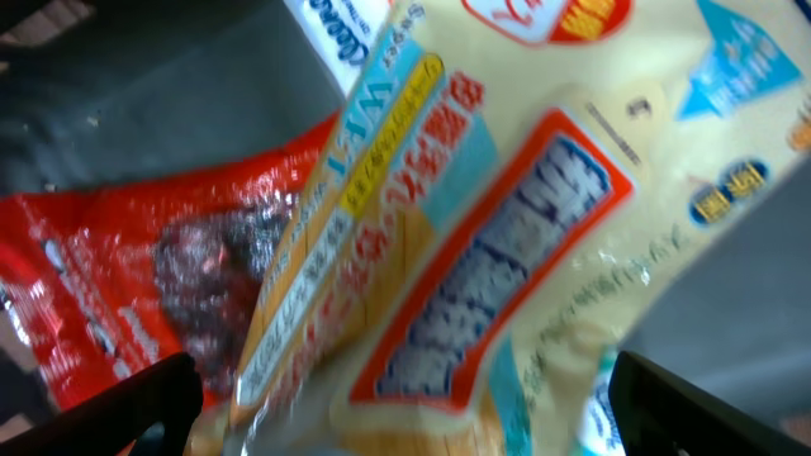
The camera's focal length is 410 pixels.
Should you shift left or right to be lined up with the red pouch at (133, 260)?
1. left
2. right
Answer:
1
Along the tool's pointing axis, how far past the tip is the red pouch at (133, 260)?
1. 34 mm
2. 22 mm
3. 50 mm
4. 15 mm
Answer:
3
